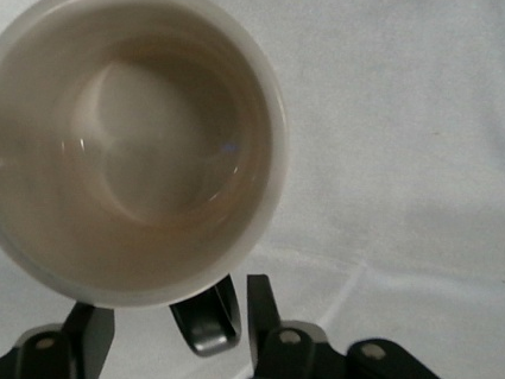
- Quick one: fingertip distance to the mug?
1) 16 cm 2) 35 cm 3) 77 cm 4) 7 cm
- 4)
